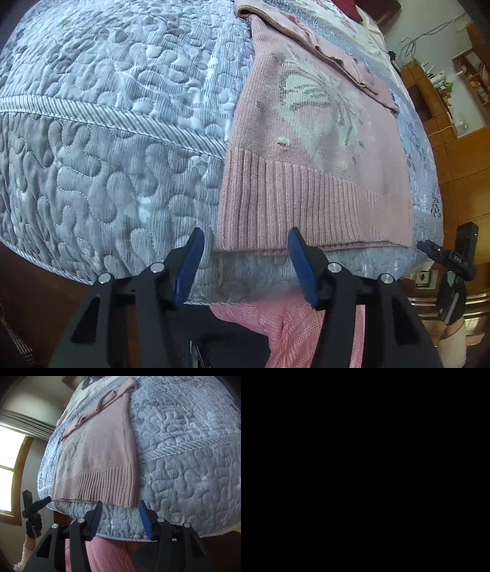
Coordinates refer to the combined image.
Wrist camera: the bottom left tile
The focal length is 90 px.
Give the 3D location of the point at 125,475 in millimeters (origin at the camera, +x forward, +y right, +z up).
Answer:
(175, 9, 5)

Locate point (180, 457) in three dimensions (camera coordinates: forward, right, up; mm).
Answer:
(119, 94, 33)

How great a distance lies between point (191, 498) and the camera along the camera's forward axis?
0.102m

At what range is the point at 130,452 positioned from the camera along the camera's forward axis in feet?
0.565

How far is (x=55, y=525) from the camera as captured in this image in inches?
2.43

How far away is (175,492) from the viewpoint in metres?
0.120

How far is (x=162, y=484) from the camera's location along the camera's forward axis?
13.5 cm

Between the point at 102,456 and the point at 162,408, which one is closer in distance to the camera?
the point at 162,408

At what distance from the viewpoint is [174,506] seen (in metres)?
0.118

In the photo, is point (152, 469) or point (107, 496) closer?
point (152, 469)

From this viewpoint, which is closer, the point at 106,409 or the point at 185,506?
the point at 185,506

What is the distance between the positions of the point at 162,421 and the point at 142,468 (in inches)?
4.12

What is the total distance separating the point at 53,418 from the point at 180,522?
210.9 cm

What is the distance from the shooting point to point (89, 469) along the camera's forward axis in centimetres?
24.0

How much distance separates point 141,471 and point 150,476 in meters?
0.021

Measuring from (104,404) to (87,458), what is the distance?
0.271 metres

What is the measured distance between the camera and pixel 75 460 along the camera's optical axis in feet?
0.973
